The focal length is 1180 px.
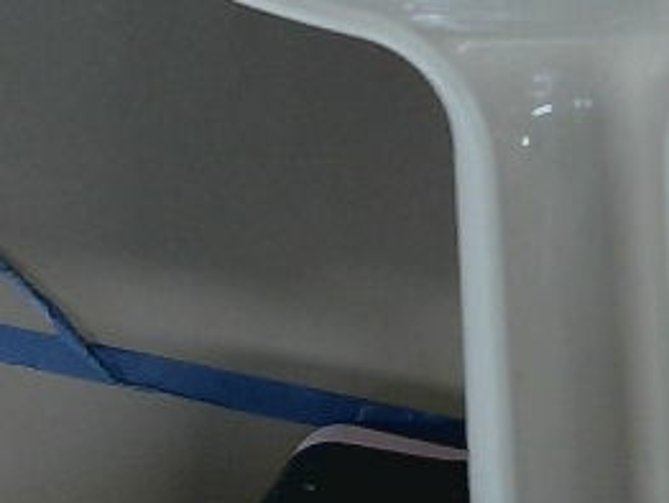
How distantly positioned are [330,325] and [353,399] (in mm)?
20

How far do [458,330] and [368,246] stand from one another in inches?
1.19

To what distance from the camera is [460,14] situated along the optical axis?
16.4 centimetres

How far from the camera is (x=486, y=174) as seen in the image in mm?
149

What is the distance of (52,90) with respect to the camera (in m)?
0.29

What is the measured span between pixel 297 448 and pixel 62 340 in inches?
2.51

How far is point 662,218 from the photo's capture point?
14.9cm

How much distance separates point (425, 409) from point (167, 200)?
81 mm

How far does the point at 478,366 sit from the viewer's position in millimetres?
149

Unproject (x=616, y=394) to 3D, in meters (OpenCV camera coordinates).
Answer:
(0.036, 0.018, 0.150)

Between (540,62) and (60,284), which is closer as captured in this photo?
(540,62)

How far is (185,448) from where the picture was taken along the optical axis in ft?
1.00

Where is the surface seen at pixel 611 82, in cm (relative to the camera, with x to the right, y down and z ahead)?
(3.6, -2.2, 15.3)

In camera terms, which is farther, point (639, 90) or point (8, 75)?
point (8, 75)

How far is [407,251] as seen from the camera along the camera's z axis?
28.7 centimetres

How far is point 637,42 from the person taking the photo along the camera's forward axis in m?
0.15

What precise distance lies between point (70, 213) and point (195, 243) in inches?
1.20

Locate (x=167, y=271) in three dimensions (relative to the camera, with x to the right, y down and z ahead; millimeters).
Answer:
(-40, 5, 296)

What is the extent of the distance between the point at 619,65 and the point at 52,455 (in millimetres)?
204

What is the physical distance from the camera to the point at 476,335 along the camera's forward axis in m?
0.15

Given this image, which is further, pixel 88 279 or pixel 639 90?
pixel 88 279
